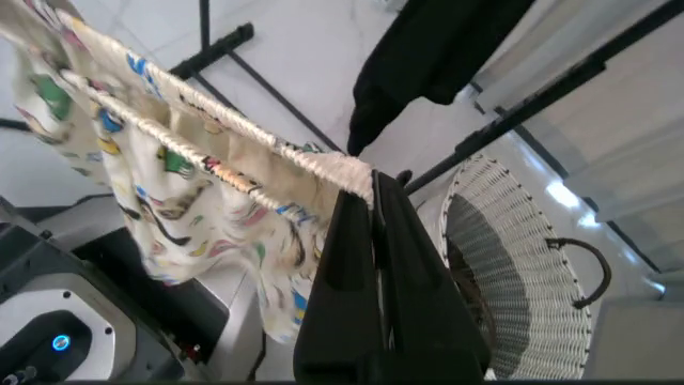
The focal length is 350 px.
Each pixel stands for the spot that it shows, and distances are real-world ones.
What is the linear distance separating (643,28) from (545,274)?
51.5cm

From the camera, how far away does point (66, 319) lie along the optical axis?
371 millimetres

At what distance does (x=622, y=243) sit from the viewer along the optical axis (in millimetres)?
1461

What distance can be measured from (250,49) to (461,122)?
0.824 m

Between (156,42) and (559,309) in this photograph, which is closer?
(559,309)

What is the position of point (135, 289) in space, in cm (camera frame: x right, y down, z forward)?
(-36.7, 16.9, 61.9)

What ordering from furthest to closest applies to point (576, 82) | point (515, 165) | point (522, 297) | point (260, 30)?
point (515, 165)
point (260, 30)
point (522, 297)
point (576, 82)

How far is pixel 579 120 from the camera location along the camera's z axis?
127.6 cm

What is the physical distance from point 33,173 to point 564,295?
4.005 ft

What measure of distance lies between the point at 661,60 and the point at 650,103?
143mm

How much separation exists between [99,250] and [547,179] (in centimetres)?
153.5

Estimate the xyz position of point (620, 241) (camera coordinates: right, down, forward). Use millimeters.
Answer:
(1198, 196, 1460)

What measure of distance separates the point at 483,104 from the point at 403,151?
436mm

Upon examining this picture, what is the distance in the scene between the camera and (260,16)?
3.899ft

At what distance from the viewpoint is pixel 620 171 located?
1268 mm

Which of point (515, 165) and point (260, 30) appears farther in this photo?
point (515, 165)

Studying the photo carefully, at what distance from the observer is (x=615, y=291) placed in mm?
1372

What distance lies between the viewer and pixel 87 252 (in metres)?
0.605

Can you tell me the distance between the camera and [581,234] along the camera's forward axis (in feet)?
4.600

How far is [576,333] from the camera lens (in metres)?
0.680

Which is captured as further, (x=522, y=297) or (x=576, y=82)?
(x=522, y=297)

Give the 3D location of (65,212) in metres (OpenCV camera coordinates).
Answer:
(-0.498, 0.031, 0.624)

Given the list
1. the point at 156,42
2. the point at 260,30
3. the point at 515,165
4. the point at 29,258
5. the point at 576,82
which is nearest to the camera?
the point at 29,258
